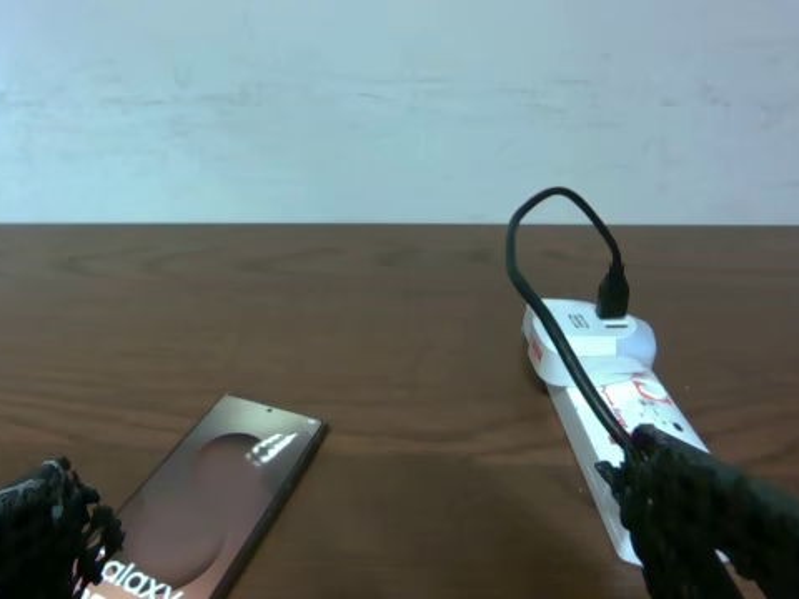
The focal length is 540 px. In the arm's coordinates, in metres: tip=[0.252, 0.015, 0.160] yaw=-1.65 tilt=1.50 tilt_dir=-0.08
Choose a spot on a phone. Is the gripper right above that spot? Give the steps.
Phone: at (207, 501)
Going straight down, the gripper lands: below the picture
Offset right in the picture ≈ -0.067 m
Offset up in the picture ≈ 0.132 m
Picture right, in the arm's axes = (cos(yaw), sin(yaw)) = (cos(-1.65), sin(-1.65)) = (-0.079, -0.997)
Picture up, in the arm's axes = (-sin(yaw), cos(yaw)) = (0.997, -0.079)
Move = offset right * picture right + offset up * picture up = -0.067 * (-0.079, -0.997) + 0.132 * (0.997, -0.079) = (0.137, 0.056) m
New position = tip + move = (0.252, 0.015) + (0.137, 0.056) = (0.389, 0.071) m
Distance to move = sqrt(0.137^2 + 0.056^2) = 0.148 m
Lined up (within 0.02 m)? 0.148 >= 0.02, so no
